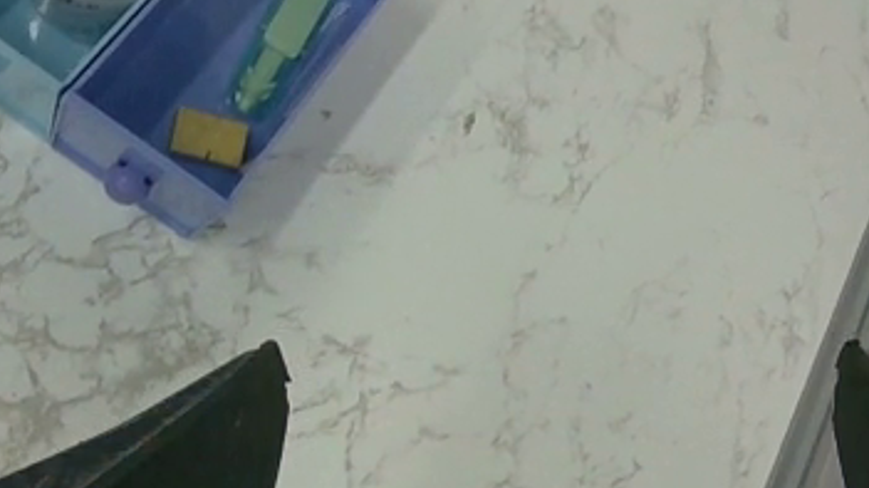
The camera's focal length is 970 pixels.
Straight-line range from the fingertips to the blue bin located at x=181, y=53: 15.1 in.
